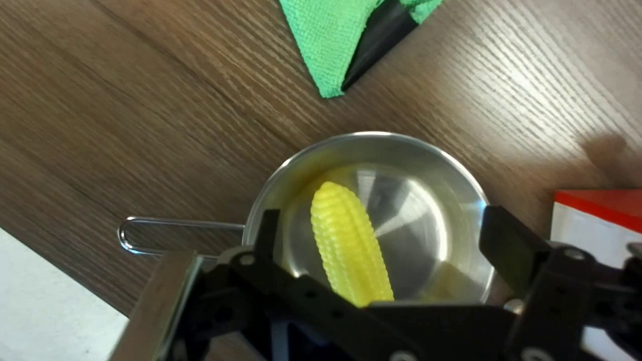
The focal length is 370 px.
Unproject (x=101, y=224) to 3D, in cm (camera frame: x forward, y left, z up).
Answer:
(23.1, 13.8, -2.7)

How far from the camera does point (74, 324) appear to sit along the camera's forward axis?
1.071 metres

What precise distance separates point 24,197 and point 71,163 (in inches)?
1.59

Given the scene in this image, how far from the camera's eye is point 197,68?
0.207 metres

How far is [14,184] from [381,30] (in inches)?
9.34

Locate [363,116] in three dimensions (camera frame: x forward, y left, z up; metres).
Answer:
(0.208, -0.024, 0.037)

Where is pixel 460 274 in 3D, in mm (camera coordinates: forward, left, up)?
(219, -82, -55)

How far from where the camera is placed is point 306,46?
0.628 ft

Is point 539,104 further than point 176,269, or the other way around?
point 539,104

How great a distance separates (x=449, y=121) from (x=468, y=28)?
1.94 inches

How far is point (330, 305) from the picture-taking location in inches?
3.35

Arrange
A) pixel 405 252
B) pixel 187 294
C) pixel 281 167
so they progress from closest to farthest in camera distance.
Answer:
pixel 187 294, pixel 281 167, pixel 405 252

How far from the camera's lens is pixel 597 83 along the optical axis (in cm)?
19.8

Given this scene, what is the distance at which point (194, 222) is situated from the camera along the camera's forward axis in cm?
22.6

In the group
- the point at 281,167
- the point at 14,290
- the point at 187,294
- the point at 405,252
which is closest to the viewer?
the point at 187,294

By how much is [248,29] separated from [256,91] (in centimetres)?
3.3

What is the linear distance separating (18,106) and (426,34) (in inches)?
9.35

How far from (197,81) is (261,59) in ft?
0.127

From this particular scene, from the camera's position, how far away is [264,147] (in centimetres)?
21.5

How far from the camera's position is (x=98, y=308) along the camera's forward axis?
3.471 feet

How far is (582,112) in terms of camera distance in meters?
0.202

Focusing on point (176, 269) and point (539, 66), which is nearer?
point (176, 269)
